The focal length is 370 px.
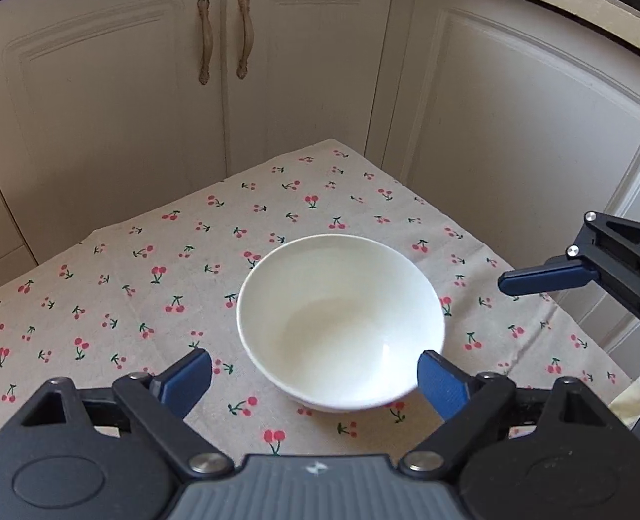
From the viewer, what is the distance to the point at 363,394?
0.685 feet

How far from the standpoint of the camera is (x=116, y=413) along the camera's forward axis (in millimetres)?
84

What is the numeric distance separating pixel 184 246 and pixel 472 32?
60.5 centimetres

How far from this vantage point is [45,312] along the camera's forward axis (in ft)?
0.731

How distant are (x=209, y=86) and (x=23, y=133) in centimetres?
29.0

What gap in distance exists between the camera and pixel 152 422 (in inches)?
2.86

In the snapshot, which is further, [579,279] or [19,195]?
[19,195]

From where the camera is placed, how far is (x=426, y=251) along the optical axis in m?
0.298

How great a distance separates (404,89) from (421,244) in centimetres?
55.1

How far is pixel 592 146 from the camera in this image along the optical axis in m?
0.460

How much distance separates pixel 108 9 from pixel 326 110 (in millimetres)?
475

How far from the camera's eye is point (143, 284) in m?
0.253

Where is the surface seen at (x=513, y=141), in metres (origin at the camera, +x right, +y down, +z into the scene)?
(0.353, -0.218, 0.581)

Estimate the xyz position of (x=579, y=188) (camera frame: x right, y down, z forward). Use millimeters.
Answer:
(450, -127, 512)

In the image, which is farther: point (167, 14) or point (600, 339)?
point (600, 339)

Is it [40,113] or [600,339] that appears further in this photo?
[600,339]

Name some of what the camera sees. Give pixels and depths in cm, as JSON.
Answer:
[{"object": "cherry-print tablecloth", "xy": [123, 282], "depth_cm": 25.1}, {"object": "white bowl", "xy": [340, 321], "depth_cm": 24.5}]

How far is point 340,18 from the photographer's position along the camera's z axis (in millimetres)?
570
